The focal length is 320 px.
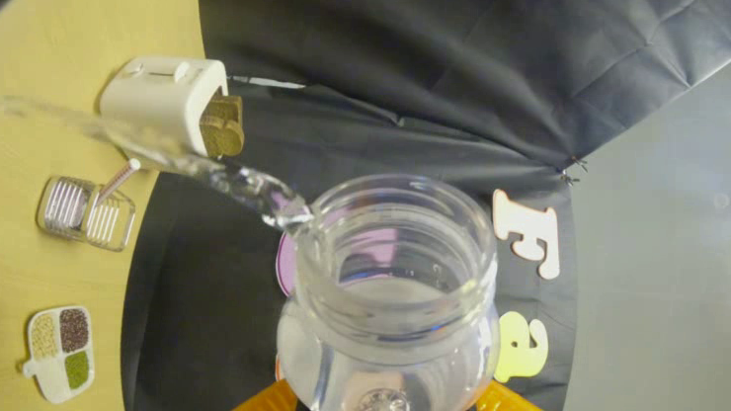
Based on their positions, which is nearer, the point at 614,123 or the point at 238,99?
the point at 238,99

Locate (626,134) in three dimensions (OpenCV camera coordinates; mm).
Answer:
(1128, -406, 1055)

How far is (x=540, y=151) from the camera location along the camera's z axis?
42.08 inches

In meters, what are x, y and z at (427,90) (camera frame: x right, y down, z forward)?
(0.177, -0.402, 0.911)

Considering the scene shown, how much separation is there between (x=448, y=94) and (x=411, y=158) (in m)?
0.262

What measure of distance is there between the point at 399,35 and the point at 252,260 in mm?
742

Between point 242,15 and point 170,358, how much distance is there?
97.2 centimetres

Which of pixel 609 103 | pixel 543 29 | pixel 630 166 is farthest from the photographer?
pixel 630 166

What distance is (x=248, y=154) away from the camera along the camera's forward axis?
2.634 feet

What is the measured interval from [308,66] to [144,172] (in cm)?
58.5

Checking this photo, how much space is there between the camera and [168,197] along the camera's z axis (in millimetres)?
688

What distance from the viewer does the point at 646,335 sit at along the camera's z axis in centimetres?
76.5

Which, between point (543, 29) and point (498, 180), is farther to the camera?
point (498, 180)

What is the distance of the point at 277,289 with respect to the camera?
66.9cm

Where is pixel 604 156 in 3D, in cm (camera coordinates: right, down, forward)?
(103.5, -28.5, 113.6)

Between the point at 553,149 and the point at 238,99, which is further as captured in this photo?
the point at 553,149

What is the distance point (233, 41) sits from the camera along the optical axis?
2.503 feet

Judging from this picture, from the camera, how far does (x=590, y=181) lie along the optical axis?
1.168 meters

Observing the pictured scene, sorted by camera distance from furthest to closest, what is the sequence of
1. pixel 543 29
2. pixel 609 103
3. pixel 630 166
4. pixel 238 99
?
pixel 630 166
pixel 609 103
pixel 543 29
pixel 238 99

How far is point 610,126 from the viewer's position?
3.062 feet

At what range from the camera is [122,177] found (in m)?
0.240

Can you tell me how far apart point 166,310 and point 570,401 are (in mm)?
1280

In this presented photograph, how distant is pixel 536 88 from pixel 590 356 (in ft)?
3.554
